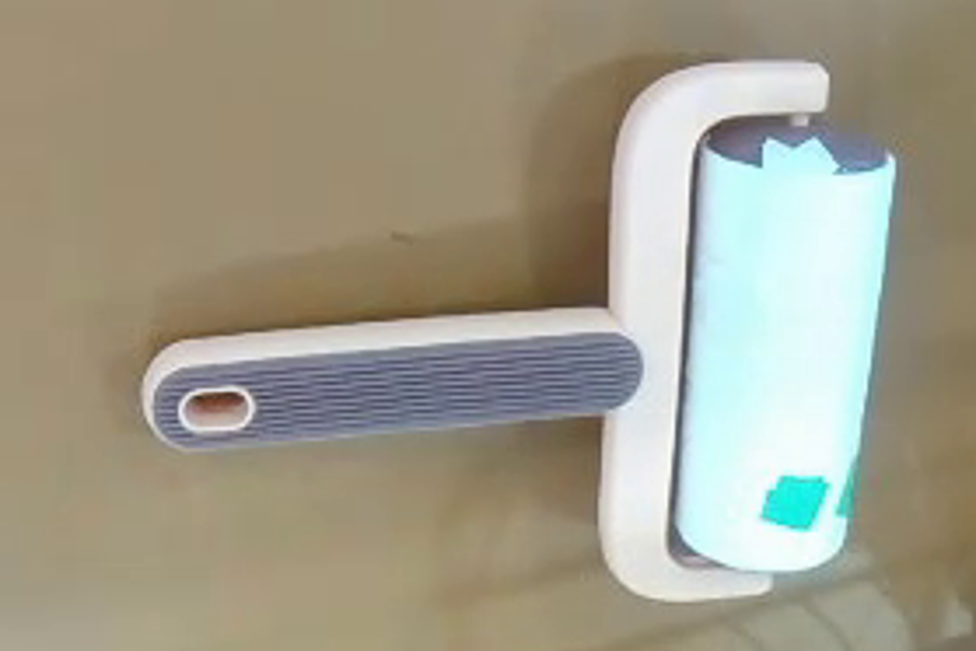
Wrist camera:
Does the roll measure wider than 10 cm across? Return a boolean.
false
i need the depth for the roll
27.0 cm
